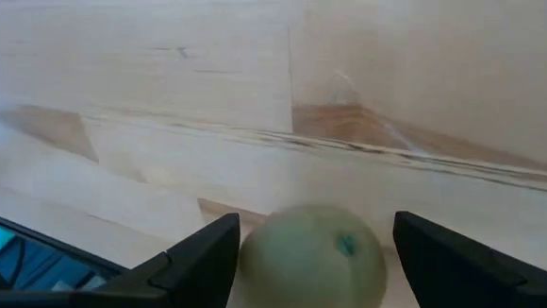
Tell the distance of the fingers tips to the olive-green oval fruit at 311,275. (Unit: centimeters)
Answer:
1.9 cm
